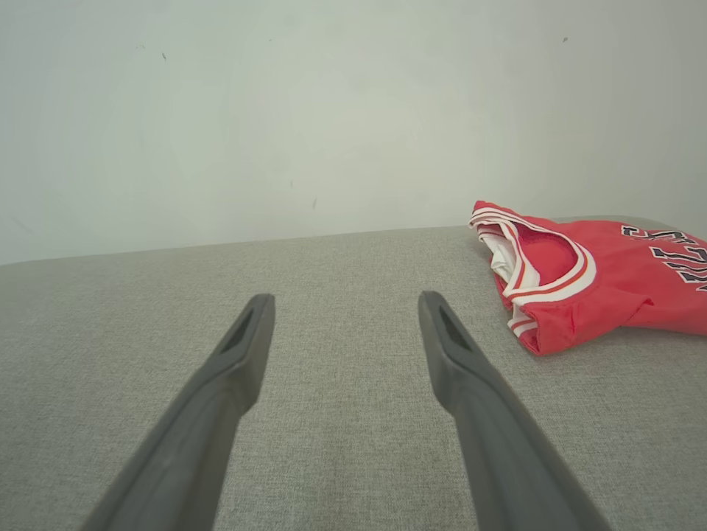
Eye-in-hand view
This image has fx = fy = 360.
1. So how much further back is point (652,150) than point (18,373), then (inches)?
about 10.4 inches
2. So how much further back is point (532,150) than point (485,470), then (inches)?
about 19.3 inches
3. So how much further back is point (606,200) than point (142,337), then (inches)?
about 11.0 inches
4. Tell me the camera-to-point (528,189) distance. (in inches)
about 22.7 inches
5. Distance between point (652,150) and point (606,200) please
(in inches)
about 3.6 inches
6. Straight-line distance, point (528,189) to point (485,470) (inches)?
about 23.5 inches
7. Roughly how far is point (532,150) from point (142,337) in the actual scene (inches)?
about 22.5 inches
